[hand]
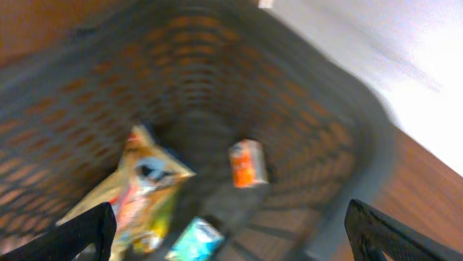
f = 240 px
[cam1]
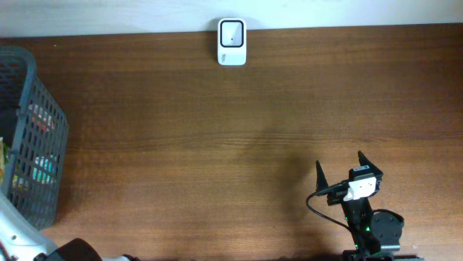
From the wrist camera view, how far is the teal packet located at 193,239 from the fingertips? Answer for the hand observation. 32.4 centimetres
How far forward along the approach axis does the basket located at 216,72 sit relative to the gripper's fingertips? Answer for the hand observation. 32.0 centimetres
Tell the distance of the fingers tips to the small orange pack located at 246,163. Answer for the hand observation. 32.8 centimetres
